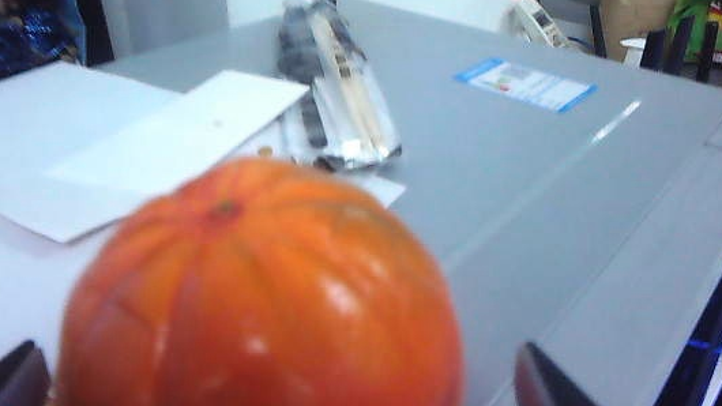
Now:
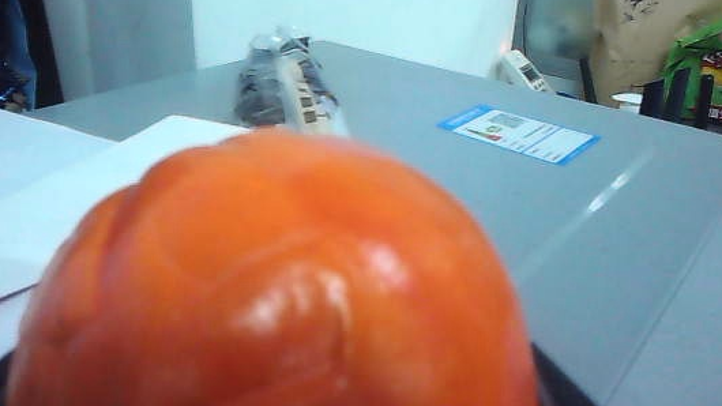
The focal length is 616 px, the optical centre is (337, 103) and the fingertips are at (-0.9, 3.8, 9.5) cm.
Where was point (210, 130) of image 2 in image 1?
[259, 84]
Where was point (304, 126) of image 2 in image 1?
[340, 81]
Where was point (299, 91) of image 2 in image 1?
[332, 49]
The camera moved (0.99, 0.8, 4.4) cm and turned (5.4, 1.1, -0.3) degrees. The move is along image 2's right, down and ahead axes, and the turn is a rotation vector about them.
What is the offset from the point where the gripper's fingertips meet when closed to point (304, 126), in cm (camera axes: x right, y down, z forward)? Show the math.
Match in image 1: (340, 81)
Lens distortion: small
Without the rotation = (340, 81) rotated by (-5.4, -1.1, 0.3) degrees = (328, 139)
Disparity in x = 328 − 304 = 24 px
Pixels from centre = 328 − 337 = -9 px
Depth = (focal length × move right − pixels from centre × move ahead) / disparity = (616 × 0.99 − (-9) × 4.4) / 24 = (609.84 − (-39.6)) / 24 = 649.44 / 24 = 27.1 cm
Right of the camera = (x − centre x) × depth / focal length = (304 − 337) × 27.1 / 616 = -1.5 cm
Down from the camera = (y − centre y) × depth / focal length = (126 − 103) × 27.1 / 616 = 1.0 cm
From the fingertips = (right, down, depth) − fingertips = (-1.5, 1.0, 27.1) − (-0.9, 3.8, 9.5) = (-0.6, -2.8, 17.6) cm
Between the fingers? no
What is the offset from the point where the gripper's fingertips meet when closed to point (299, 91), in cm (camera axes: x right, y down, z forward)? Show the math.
Match in image 1: (332, 49)
Lens distortion: small
Without the rotation = (332, 49) rotated by (-5.4, -1.1, 0.3) degrees = (320, 107)
Disparity in x = 320 − 299 = 21 px
Pixels from centre = 320 − 337 = -17 px
Depth = (focal length × move right − pixels from centre × move ahead) / disparity = (616 × 0.99 − (-17) × 4.4) / 21 = (609.84 − (-74.8)) / 21 = 684.64 / 21 = 32.6 cm
Right of the camera = (x − centre x) × depth / focal length = (299 − 337) × 32.6 / 616 = -2.0 cm
Down from the camera = (y − centre y) × depth / focal length = (91 − 103) × 32.6 / 616 = -0.6 cm
From the fingertips = (right, down, depth) − fingertips = (-2.0, -0.6, 32.6) − (-0.9, 3.8, 9.5) = (-1.1, -4.4, 23.1) cm
Between the fingers? no
